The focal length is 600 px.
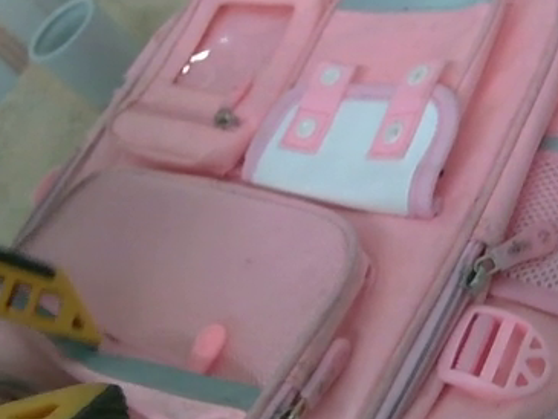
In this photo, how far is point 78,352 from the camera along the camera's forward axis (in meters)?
0.274

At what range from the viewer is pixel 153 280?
0.303m

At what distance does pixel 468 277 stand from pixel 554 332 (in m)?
0.038

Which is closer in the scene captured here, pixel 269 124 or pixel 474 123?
pixel 474 123

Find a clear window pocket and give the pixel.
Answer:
(234, 61)

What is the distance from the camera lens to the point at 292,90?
0.345 meters

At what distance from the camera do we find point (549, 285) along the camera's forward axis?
0.229m

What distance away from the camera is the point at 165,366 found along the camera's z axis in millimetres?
256

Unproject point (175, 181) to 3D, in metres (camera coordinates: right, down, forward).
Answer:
(-0.056, -0.016, 0.338)

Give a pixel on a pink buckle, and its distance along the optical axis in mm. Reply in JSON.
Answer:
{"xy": [502, 354], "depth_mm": 215}

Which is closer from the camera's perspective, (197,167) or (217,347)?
(217,347)

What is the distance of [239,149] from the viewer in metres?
0.345

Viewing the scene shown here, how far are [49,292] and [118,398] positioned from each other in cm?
18.3

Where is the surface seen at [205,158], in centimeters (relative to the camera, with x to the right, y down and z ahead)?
(-4.1, -3.0, 35.2)

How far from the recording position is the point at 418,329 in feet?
0.746

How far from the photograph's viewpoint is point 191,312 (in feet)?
0.913

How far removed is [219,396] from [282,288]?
0.054 meters

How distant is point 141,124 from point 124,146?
0.018m

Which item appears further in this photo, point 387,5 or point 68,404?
point 387,5
